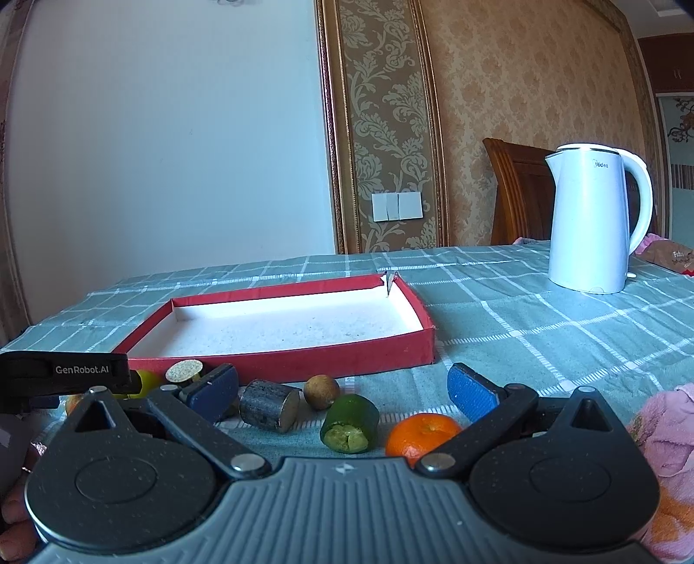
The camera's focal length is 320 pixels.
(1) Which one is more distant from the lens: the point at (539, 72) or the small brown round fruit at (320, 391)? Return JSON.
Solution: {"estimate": "point at (539, 72)"}
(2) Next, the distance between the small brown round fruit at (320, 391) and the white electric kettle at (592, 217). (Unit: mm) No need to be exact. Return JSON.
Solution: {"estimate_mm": 462}
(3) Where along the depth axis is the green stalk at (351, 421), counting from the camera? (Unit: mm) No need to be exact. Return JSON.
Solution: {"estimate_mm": 179}
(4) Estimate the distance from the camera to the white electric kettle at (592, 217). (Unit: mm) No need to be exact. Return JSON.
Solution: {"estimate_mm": 379}
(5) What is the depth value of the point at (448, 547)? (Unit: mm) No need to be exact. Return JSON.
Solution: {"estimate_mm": 35}
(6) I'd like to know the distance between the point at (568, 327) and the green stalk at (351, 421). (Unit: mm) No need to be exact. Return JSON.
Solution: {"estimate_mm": 287}
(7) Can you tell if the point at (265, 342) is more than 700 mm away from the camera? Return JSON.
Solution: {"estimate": false}
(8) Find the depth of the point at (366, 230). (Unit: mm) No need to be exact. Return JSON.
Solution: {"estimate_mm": 1018}
